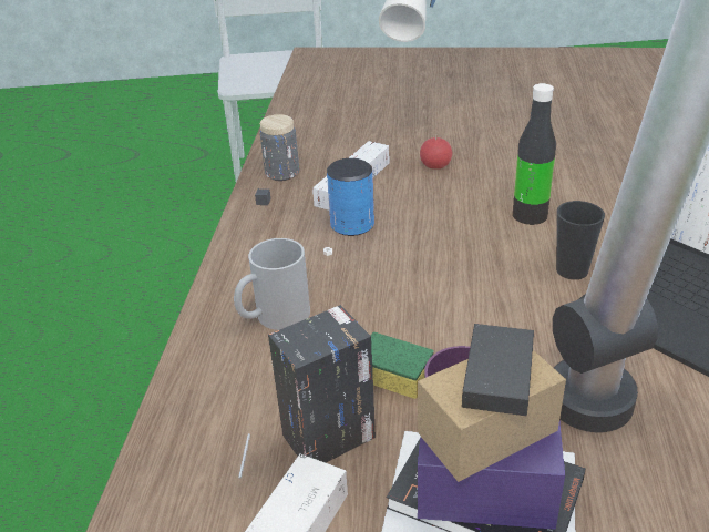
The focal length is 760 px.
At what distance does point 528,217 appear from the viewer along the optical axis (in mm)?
1262

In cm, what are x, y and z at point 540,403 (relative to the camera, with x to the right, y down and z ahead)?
(17.0, 12.6, 69.0)

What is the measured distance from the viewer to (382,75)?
5.981 feet

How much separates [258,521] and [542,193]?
28.31 inches

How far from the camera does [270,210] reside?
52.87 inches

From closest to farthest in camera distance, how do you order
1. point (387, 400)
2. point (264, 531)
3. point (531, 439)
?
point (531, 439) → point (264, 531) → point (387, 400)

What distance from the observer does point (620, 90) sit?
5.592 feet

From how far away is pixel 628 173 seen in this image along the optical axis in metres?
0.710

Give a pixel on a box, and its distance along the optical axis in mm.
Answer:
[499,369], 675 mm

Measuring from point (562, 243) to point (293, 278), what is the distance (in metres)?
0.400

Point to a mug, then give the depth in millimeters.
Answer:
(276, 285), 1032 millimeters

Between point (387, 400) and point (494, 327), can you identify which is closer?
point (494, 327)

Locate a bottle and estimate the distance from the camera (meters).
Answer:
(535, 161), 1.200 meters

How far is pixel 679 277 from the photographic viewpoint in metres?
1.113

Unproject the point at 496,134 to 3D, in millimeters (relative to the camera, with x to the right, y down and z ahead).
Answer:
(291, -269, 1547)

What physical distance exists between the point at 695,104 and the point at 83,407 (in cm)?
197.7

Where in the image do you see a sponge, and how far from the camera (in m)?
(398, 364), 0.954 m

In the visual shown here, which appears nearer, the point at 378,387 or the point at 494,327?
the point at 494,327

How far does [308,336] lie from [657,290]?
560 mm

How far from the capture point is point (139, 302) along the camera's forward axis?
2595 millimetres

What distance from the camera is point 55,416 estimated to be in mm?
2186
